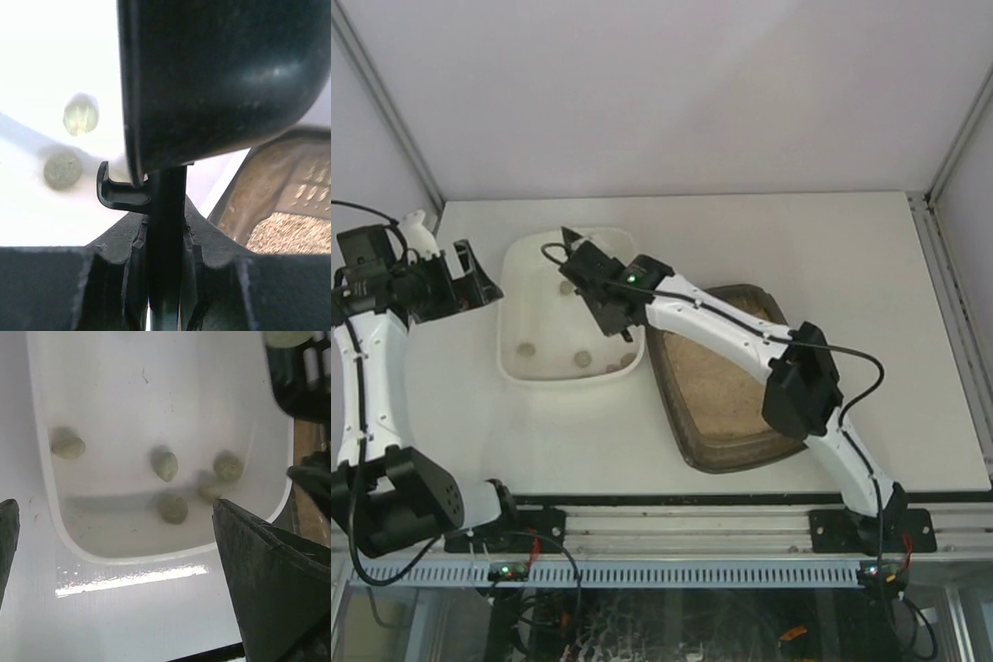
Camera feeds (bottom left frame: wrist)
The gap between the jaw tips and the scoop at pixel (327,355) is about 18.8 cm.
